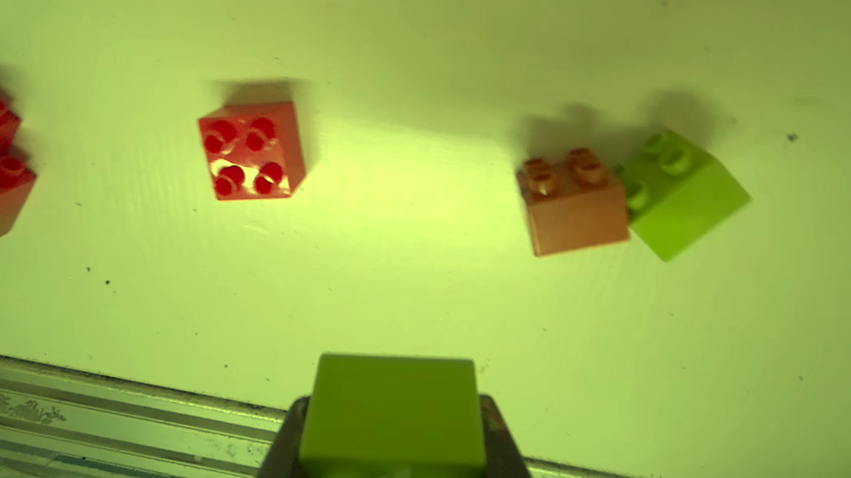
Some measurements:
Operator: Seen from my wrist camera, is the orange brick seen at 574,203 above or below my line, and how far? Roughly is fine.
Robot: up: 0.02 m
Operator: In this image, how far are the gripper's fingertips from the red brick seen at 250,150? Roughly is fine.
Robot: about 0.10 m
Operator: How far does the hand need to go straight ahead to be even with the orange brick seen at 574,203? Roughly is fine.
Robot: about 0.06 m
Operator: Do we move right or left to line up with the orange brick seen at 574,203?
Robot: right
